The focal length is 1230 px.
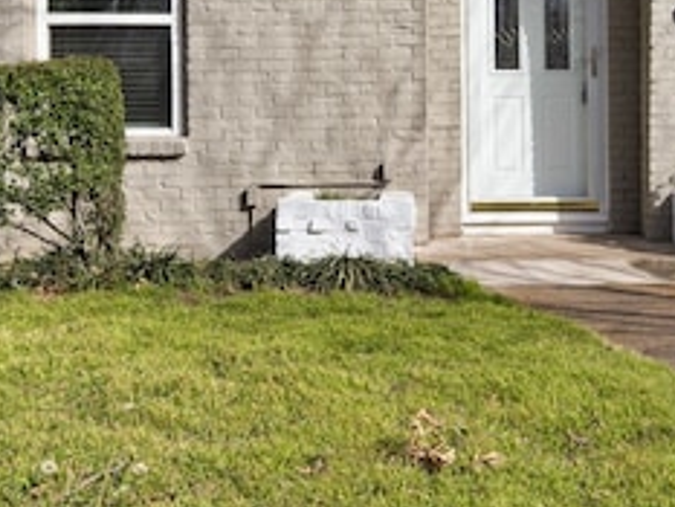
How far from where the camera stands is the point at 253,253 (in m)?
9.38

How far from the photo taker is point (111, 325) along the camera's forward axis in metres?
6.68

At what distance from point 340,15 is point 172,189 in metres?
1.77

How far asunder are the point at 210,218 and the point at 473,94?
2.29 metres

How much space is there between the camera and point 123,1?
30.7ft

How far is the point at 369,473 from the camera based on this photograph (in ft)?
13.8

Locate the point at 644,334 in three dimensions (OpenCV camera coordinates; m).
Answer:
(1.64, 0.44, 6.50)

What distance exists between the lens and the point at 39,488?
4281 millimetres

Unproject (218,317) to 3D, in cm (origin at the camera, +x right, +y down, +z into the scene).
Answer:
(-62, 33, 687)

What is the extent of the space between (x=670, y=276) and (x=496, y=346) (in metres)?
2.52

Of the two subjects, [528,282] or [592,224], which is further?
[592,224]

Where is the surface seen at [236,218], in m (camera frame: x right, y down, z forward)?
(-0.73, -0.27, 9.35)

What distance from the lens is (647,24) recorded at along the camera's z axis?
9.13 meters

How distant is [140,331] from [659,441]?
9.72ft

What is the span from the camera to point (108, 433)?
4.79 m

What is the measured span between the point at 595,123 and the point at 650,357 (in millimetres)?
4087

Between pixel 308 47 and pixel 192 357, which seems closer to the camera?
pixel 192 357

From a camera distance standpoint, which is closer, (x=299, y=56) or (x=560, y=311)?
(x=560, y=311)

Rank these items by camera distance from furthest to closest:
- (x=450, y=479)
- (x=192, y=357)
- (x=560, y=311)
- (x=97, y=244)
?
(x=97, y=244)
(x=560, y=311)
(x=192, y=357)
(x=450, y=479)

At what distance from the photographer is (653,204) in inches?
365

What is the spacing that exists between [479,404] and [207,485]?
4.15 feet

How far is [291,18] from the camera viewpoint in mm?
9151

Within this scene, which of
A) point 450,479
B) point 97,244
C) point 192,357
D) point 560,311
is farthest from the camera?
point 97,244
